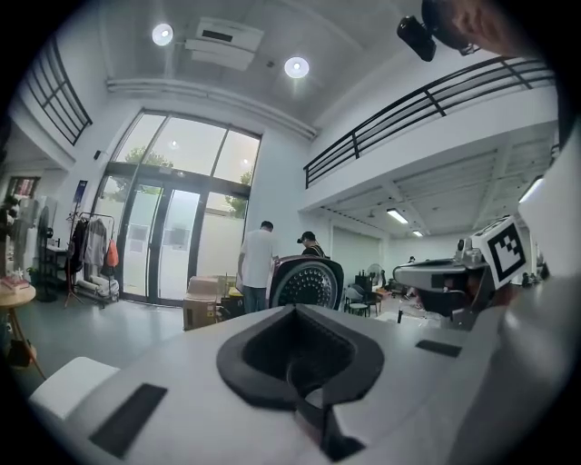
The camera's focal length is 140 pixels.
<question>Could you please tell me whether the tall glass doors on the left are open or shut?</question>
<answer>Shut</answer>
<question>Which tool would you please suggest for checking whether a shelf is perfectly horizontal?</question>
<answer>A spirit level</answer>
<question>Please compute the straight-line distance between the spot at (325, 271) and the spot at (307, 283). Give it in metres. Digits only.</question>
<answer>0.07</answer>
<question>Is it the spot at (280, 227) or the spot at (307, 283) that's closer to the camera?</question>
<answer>spot at (307, 283)</answer>
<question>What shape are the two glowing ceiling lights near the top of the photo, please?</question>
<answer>Round</answer>
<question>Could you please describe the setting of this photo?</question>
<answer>It is a bright, high-ceilinged indoor space with white walls and an upper level behind a railing.</answer>
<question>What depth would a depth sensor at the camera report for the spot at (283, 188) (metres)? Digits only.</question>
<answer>3.18</answer>
